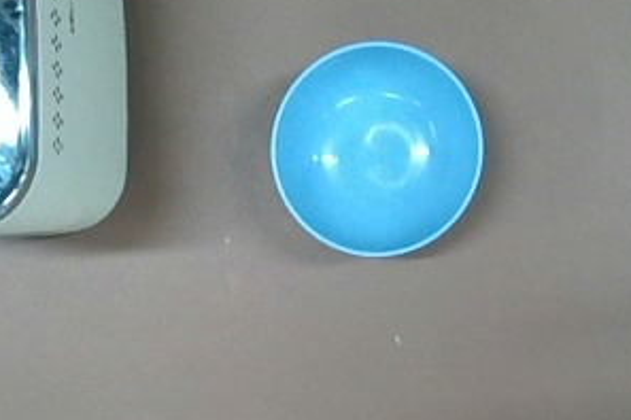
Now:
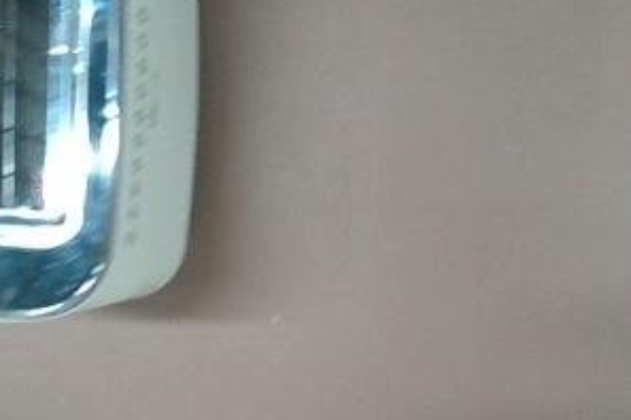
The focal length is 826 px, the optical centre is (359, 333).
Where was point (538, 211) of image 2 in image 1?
[483, 105]
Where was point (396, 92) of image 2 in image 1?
out of view
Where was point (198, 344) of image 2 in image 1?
[150, 274]
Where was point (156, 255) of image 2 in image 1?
[92, 172]
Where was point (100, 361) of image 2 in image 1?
[52, 301]
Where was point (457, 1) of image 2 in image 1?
out of view
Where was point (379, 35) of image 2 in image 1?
out of view
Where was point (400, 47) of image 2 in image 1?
out of view
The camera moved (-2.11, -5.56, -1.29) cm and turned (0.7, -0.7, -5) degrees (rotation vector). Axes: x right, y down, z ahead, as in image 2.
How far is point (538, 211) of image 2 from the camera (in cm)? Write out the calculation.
Match in image 1: (483, 105)
Lens distortion: small
Without the rotation = (483, 105) rotated by (-0.7, 0.7, 5) degrees = (512, 127)
Disparity in y = 127 - 211 = -84 px
Pixels from centre = 127 - 333 = -206 px
Depth = (focal length * move down - pixels from centre * move ahead) / disparity = (826 * (-5.56) - (-206) * (-1.29)) / (-84) = (-4592.56 - 265.74) / (-84) = -4858.3 / (-84) = 57.8 cm
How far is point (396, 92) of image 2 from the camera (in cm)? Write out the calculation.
Match in image 1: out of view, so can't triangulate
Depth by eye ≈ 57.8 cm
